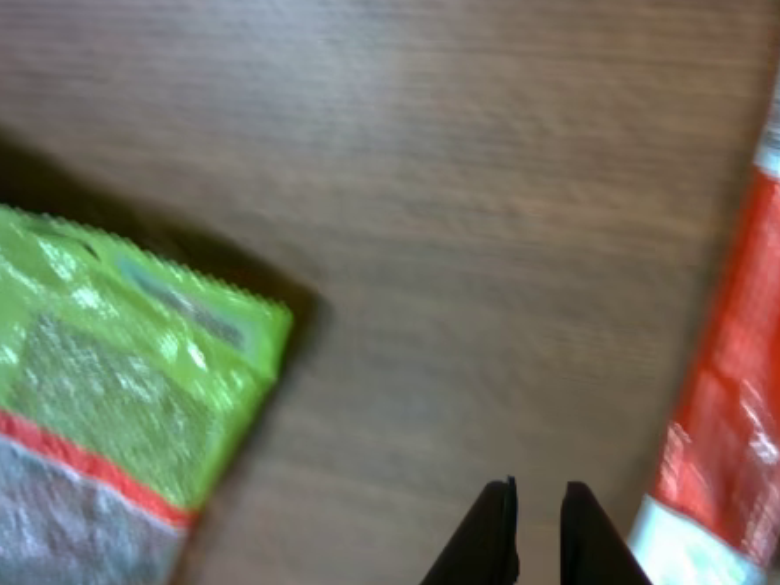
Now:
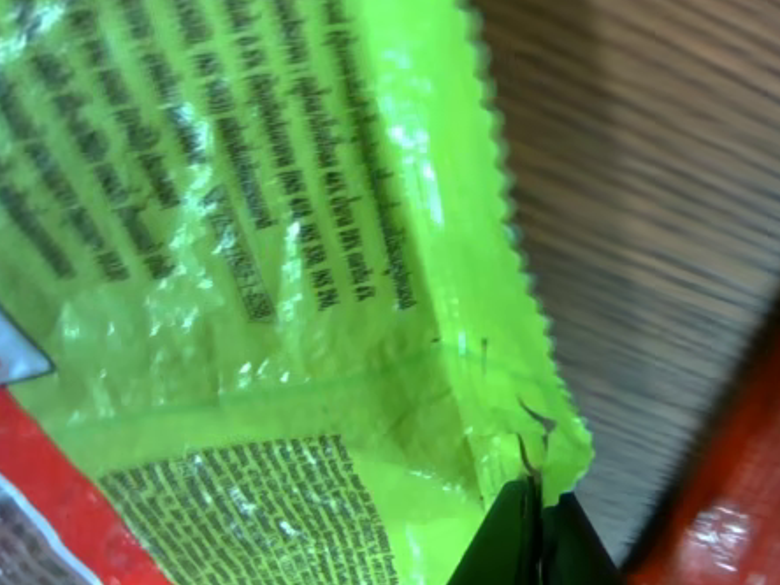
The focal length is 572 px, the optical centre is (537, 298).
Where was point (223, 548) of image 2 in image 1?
hidden
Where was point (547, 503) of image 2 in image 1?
on the gripper
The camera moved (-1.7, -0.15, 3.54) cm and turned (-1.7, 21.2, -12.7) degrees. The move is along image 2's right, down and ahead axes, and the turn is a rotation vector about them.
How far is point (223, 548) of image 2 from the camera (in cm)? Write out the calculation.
In image 1: hidden, so can't triangulate
Depth by eye ≈ 10.8 cm
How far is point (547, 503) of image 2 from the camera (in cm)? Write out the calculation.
In image 1: it moves with the camera, so can't triangulate
Depth by eye ≈ 8.2 cm
